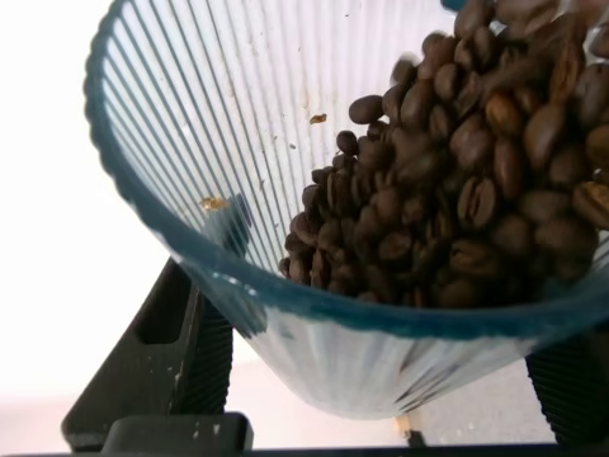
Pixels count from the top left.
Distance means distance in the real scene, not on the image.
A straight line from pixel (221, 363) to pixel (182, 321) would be 15 millimetres long.
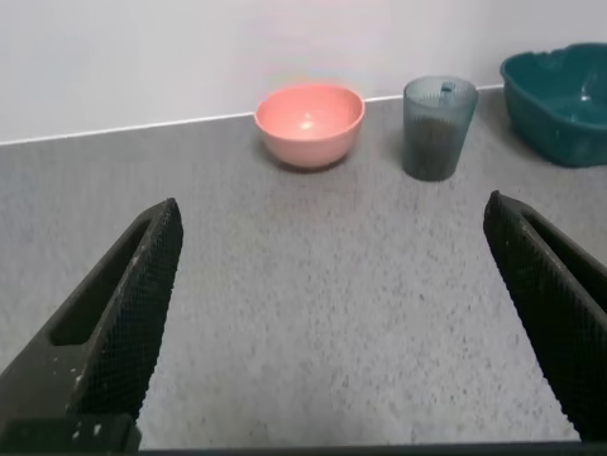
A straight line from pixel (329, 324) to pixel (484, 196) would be 261 millimetres long.
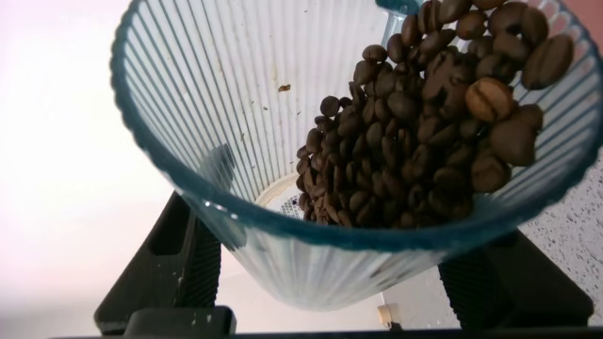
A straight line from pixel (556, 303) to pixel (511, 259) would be 12 millimetres long.
